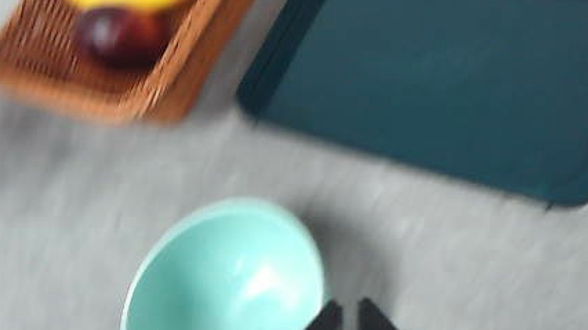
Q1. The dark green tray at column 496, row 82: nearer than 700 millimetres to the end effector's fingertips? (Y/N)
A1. Y

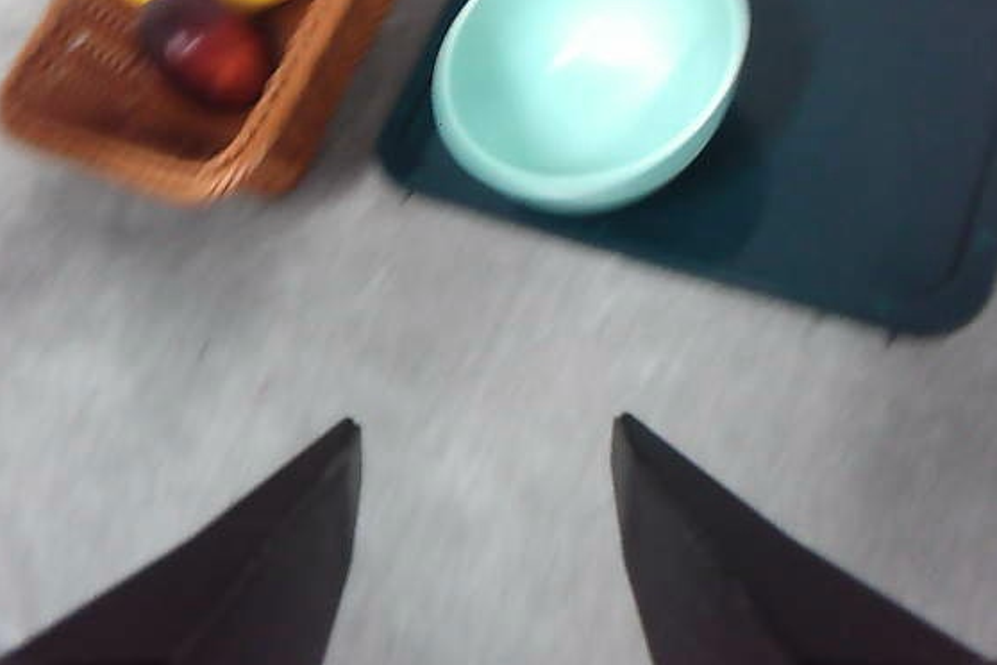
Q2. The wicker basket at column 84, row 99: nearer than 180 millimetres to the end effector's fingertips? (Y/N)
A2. N

